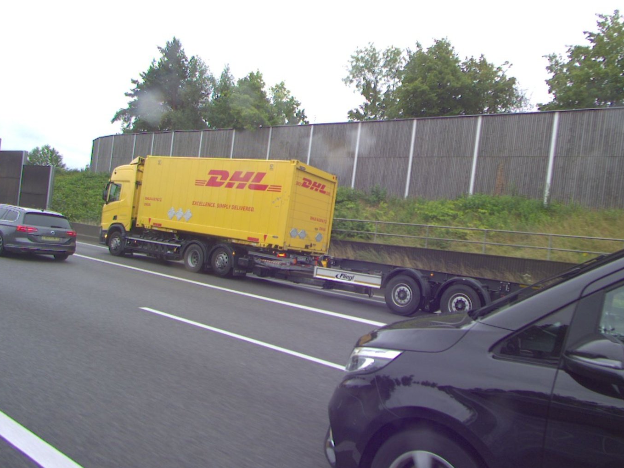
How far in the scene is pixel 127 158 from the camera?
46.5 m

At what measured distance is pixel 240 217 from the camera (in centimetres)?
1535

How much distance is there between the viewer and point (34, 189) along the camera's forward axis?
34.7 meters

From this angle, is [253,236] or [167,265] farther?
[167,265]

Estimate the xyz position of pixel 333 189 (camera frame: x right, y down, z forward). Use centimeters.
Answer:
(69, -139, 1469)

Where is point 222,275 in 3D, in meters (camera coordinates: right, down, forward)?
(-3.08, 1.40, 16.19)

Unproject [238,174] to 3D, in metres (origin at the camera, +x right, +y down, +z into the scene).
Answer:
(-2.43, -1.90, 15.61)

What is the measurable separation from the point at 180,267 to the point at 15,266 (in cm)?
669

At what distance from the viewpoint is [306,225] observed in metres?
13.8

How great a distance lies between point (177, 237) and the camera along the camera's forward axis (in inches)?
757

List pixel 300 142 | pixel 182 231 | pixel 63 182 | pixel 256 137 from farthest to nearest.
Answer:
1. pixel 63 182
2. pixel 256 137
3. pixel 300 142
4. pixel 182 231

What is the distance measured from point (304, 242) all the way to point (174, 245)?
19.5 feet

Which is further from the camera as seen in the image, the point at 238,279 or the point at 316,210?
the point at 238,279

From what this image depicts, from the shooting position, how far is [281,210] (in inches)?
568

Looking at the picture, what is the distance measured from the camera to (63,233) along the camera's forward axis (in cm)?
1288

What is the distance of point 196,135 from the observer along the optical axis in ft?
132

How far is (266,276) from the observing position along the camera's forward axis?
15.2m

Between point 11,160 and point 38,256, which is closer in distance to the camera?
point 38,256

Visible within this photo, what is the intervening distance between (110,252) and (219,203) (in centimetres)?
779

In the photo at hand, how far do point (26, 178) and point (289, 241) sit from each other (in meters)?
29.6

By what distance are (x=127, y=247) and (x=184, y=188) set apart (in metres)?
3.72

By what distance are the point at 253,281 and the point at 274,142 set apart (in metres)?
20.1

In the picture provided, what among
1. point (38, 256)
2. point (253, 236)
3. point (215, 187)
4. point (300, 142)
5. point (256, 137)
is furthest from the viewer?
point (256, 137)
